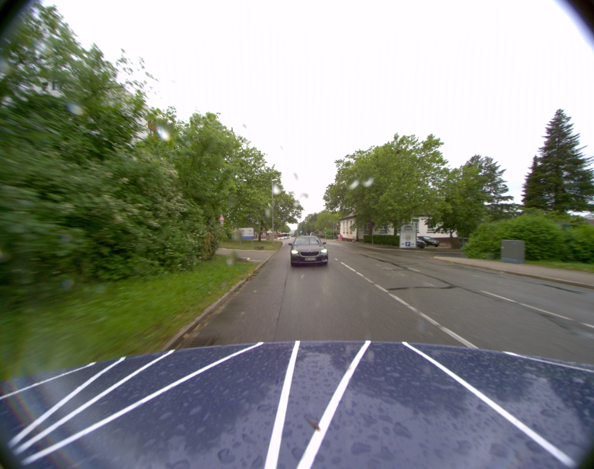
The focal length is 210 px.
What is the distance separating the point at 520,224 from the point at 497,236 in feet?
3.55

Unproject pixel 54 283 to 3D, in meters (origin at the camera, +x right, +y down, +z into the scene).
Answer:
(-4.59, 0.87, 3.92)

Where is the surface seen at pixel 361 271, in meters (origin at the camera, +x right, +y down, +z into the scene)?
(2.72, 1.48, 8.94)

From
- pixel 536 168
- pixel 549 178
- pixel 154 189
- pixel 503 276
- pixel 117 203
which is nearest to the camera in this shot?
pixel 117 203

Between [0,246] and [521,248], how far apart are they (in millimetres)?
15572

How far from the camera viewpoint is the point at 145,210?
6.00 m

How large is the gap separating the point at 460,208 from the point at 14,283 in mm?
25610

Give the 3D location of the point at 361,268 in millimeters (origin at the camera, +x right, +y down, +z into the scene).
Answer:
(2949, 1452, 9729)

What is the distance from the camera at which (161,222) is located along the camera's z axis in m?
7.07

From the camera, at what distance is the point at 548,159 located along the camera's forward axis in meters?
28.3

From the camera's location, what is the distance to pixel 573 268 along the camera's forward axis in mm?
8306

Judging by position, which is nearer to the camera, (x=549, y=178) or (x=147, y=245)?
(x=147, y=245)

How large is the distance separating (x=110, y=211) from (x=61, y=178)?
123 centimetres

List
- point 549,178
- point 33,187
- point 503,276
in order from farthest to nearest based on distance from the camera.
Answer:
point 549,178 → point 503,276 → point 33,187

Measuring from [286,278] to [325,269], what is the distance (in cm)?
235

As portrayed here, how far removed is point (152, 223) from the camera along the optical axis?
6706 millimetres

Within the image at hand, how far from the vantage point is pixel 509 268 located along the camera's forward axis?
356 inches

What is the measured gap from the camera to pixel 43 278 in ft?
12.3

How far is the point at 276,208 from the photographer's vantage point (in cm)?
3981

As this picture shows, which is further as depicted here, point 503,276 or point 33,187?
point 503,276

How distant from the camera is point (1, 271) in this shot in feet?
10.6

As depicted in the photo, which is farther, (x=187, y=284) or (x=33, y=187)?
(x=187, y=284)

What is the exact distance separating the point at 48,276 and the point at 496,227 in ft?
60.0
